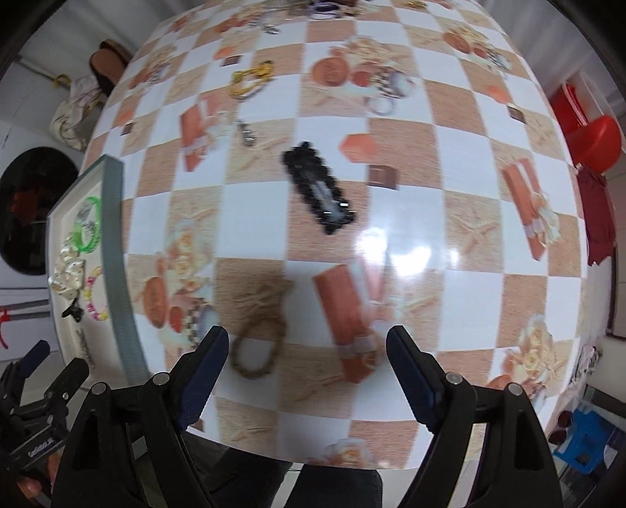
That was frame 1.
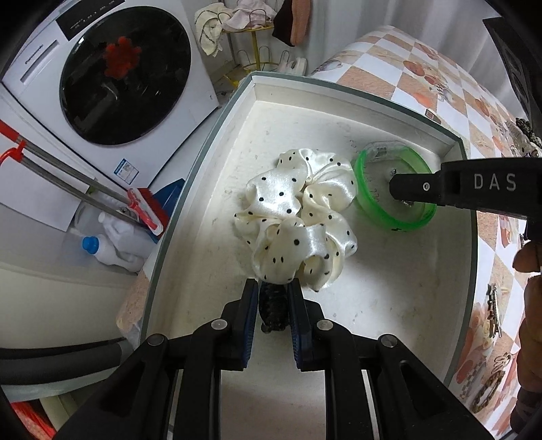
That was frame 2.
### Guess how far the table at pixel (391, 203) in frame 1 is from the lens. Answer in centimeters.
17.7

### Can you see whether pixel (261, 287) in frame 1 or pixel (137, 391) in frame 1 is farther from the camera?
pixel (261, 287) in frame 1

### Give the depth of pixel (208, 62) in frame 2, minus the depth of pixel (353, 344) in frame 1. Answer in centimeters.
62.0

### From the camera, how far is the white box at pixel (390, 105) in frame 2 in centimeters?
13.6

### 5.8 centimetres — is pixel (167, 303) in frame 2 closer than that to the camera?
no

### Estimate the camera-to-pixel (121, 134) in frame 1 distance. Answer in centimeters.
23.5

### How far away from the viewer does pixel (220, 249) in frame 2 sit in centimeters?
14.2

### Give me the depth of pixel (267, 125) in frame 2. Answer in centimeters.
16.8

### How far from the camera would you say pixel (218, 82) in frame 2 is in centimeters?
96.5

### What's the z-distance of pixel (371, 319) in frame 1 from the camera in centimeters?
17.7

